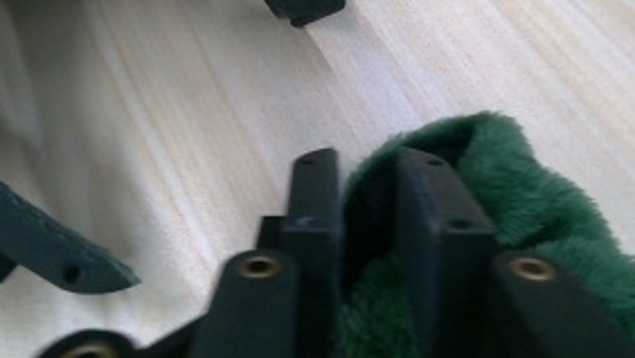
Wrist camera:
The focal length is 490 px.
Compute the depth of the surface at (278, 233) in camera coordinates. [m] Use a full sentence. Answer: Looking through the camera, the surface at (278, 233) is about 0.080 m away.
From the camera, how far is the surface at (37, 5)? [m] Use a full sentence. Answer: Along the camera's viewing axis, the surface at (37, 5) is 0.146 m out.
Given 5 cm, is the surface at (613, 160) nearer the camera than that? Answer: no
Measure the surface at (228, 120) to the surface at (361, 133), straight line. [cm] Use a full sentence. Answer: The surface at (361, 133) lies at a distance from the surface at (228, 120) of about 3.5 cm.
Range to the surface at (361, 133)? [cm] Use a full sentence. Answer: From where the picture was taken, the surface at (361, 133) is about 12.6 cm away.
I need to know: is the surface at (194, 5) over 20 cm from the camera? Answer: no
